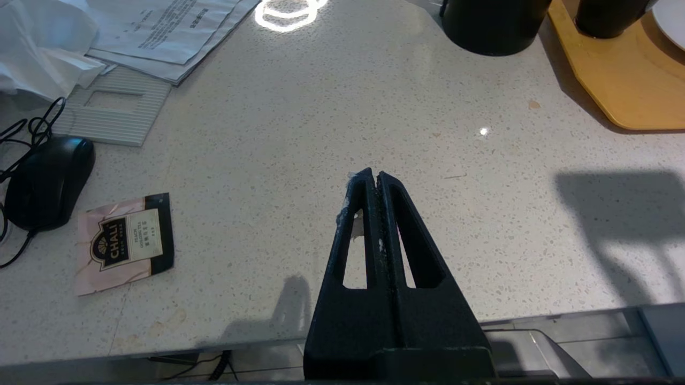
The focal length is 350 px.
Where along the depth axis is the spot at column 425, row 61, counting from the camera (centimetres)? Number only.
46.7
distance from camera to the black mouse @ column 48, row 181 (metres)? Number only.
0.359
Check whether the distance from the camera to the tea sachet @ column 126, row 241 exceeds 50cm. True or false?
false
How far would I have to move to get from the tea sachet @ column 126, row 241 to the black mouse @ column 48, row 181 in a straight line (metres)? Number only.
0.110
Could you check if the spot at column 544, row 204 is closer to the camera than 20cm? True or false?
false
